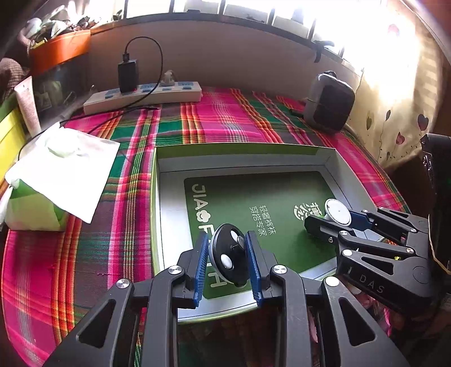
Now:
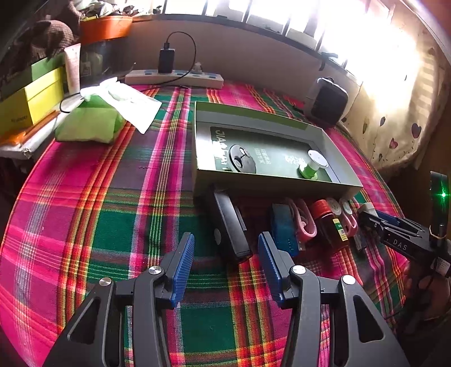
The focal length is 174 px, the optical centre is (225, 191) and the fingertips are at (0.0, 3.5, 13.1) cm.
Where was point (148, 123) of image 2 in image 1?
[97, 192]
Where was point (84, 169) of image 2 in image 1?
[44, 272]
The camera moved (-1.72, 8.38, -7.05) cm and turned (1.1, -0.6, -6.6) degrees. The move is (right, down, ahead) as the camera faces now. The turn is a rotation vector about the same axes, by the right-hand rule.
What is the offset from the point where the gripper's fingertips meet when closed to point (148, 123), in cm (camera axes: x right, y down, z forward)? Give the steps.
In image 1: (97, 192)
Lens distortion: too large to triangulate
Depth ≈ 21.1 cm
Right of the camera ≈ -10.7 cm
Down from the camera ≈ -9.5 cm
Offset = (right, down, depth) - fingertips = (-10.7, -9.5, 21.1) - (0.0, 3.5, 13.1) = (-10.7, -13.0, 8.0) cm
If I closed now, would that point be between the fingertips? no
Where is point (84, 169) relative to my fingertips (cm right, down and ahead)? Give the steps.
In image 1: (44, 272)
Lens distortion: too large to triangulate
Depth ≈ 15.1 cm
Right of the camera ≈ -16.3 cm
Down from the camera ≈ -2.6 cm
Offset = (right, down, depth) - fingertips = (-16.3, -2.6, 15.1) - (0.0, 3.5, 13.1) = (-16.3, -6.1, 2.0) cm
If I closed now, would that point be between the fingertips? no
